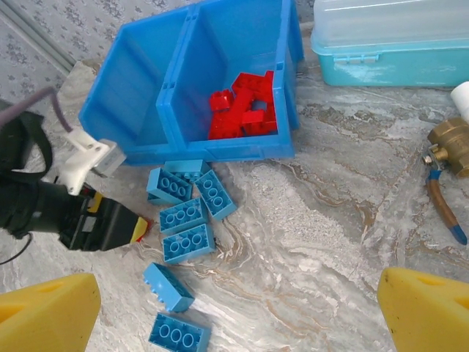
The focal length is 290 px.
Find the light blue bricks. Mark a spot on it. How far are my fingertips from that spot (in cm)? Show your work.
Where the fingertips would meet: pixel (238, 284), depth ≈ 9.3 cm
Light blue bricks: pixel (187, 221), depth ≈ 38.3 cm
Ahead = object depth − fingertip depth = 38.3 − 9.3 = 29.0 cm
Right of the fingertips ≈ -6.6 cm
Down from the fingertips ≈ 2.4 cm
Distance = √(ahead² + right² + down²) = √(29.0² + (-6.6)² + 2.4²) = 29.8 cm
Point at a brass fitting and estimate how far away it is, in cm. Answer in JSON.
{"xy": [451, 146], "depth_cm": 29.4}
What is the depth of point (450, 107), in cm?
34.3
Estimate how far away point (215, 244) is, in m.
0.370
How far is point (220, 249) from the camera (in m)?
0.365
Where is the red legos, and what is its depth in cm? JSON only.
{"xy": [246, 107], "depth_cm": 41.2}
